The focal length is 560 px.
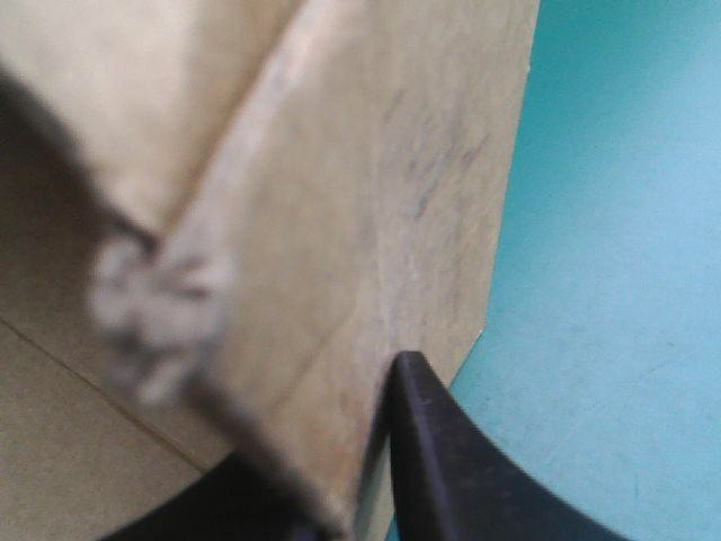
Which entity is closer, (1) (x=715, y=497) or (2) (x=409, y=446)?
(2) (x=409, y=446)

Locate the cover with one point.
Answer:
(434, 214)

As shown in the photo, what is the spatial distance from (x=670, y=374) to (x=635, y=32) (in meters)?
0.187

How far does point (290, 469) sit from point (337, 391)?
0.043 ft

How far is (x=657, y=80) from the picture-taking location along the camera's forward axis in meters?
0.276

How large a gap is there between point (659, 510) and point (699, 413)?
0.037 m

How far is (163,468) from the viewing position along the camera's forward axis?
0.205 m

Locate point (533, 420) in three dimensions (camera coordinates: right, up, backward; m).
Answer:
(0.062, -0.063, -0.200)

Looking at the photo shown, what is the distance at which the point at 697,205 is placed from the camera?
237 millimetres

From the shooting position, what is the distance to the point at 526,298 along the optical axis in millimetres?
225

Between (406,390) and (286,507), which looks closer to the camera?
(286,507)

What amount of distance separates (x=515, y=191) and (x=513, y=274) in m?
0.043

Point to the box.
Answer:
[373,169]

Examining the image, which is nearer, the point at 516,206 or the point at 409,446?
the point at 409,446

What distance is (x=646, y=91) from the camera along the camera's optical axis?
27.3 cm

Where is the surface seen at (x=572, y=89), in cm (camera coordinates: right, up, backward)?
(10.7, 7.8, -28.1)

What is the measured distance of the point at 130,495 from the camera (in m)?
0.203

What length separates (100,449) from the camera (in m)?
0.207

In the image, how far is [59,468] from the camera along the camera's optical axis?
210 millimetres
